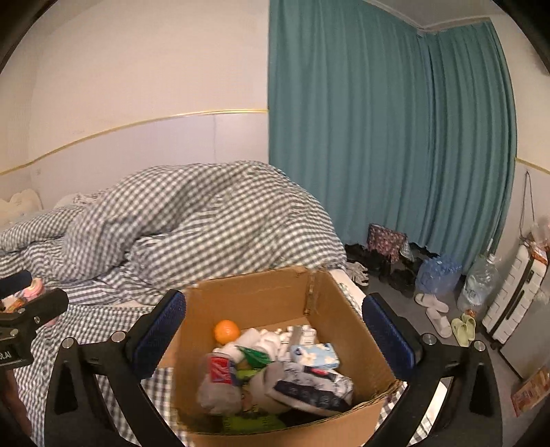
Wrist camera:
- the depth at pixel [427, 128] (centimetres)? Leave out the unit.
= 145.1
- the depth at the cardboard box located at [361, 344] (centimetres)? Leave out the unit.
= 24.6
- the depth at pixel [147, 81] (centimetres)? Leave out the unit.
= 89.8
